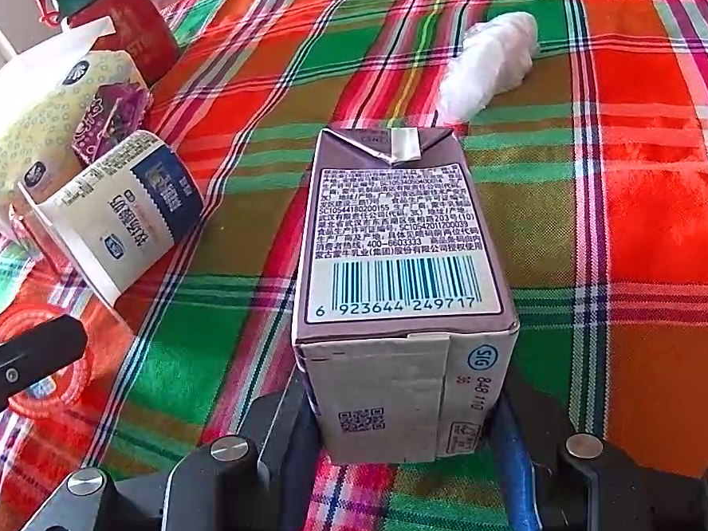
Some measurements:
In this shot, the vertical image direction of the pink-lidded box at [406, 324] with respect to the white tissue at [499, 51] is down.
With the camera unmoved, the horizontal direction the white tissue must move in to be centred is left.
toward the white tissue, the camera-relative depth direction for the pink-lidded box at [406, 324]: farther
